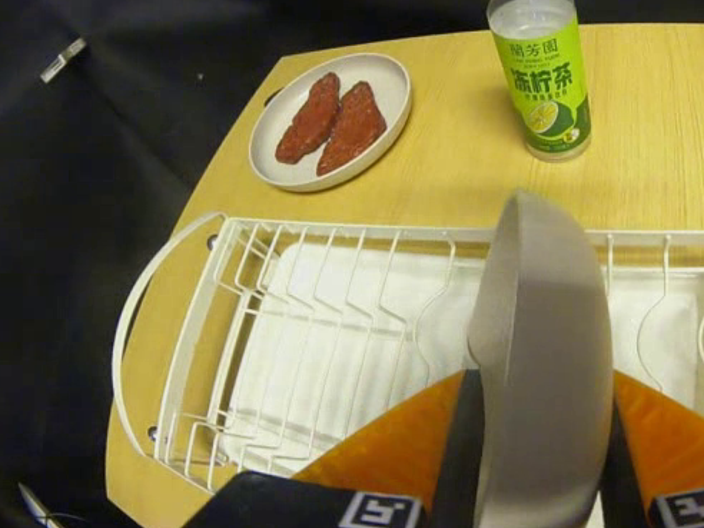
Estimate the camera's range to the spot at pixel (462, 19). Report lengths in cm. about 52.2 cm
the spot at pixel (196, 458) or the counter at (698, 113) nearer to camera the counter at (698, 113)
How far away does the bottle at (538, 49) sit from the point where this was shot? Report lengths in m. about 0.251 m
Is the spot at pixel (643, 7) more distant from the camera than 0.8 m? no
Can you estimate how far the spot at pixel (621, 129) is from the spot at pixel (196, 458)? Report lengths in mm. about 533 mm
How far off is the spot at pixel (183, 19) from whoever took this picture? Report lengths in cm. about 66.6 cm
